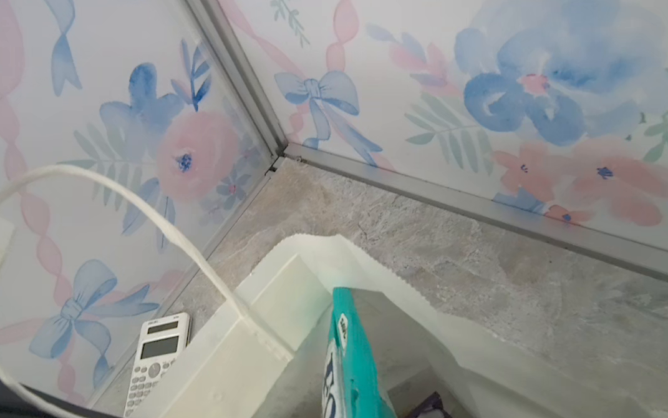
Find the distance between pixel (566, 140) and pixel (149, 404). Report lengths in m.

0.398

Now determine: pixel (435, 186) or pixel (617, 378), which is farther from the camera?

pixel (435, 186)

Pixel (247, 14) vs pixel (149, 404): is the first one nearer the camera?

No

